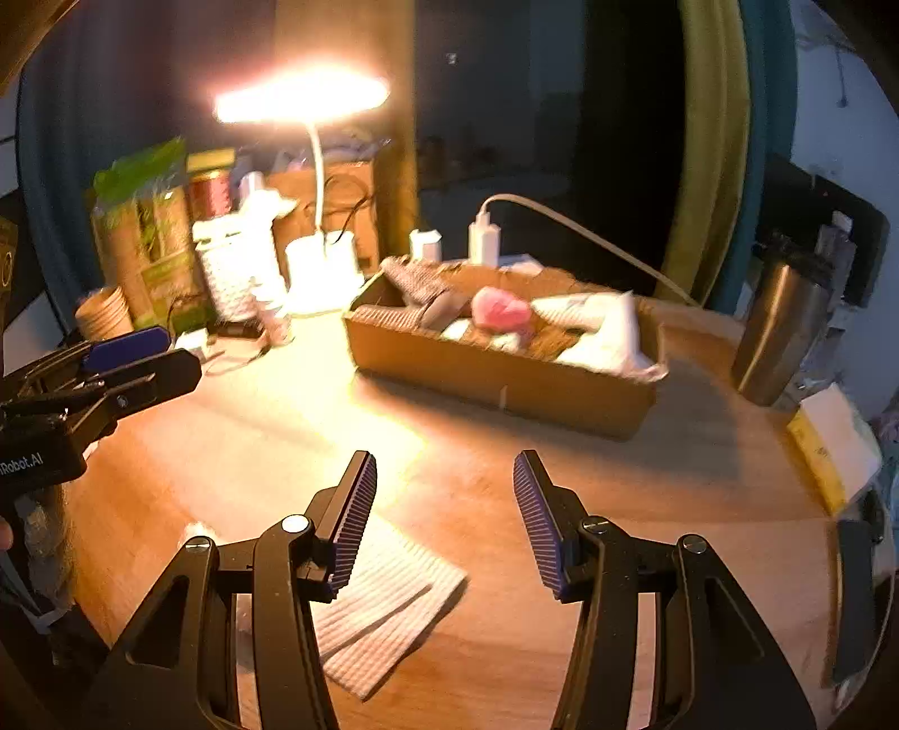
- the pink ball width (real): 5.5cm.
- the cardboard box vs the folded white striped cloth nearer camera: The folded white striped cloth.
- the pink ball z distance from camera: 29.7cm.
